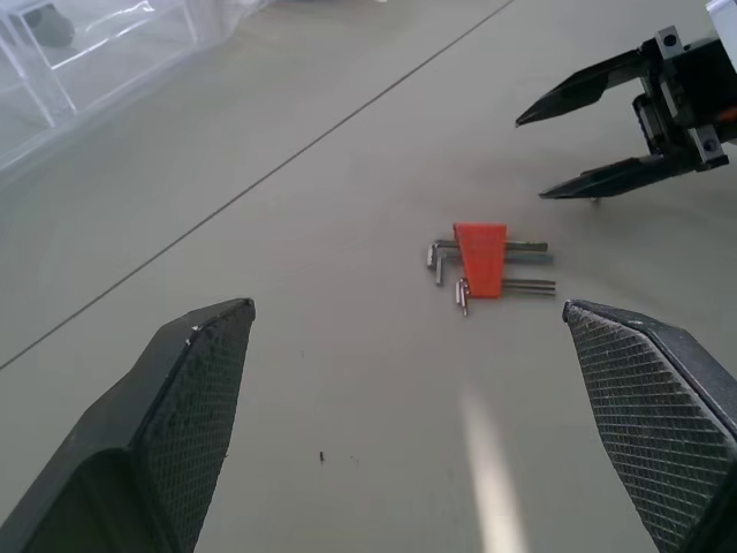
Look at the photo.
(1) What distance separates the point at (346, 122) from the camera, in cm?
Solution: The depth is 33.4 centimeters.
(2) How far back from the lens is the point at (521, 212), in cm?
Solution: Maybe 26.6 centimeters.
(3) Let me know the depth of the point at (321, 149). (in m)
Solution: Around 0.315 meters.
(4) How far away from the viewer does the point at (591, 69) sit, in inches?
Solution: I'd say 9.8 inches.
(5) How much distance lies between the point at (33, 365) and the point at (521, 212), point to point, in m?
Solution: Estimated: 0.266 meters.
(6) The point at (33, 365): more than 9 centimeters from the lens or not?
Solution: yes
